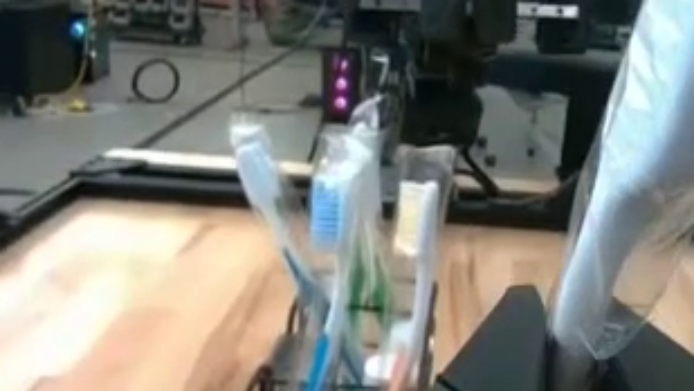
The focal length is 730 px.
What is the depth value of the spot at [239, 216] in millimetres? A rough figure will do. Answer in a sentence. Measured from the camera, the spot at [239, 216] is 812 millimeters away.
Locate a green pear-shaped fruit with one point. I can't see the green pear-shaped fruit here.
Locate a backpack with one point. I can't see the backpack here.
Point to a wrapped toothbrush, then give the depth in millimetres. [668, 147], 69 millimeters
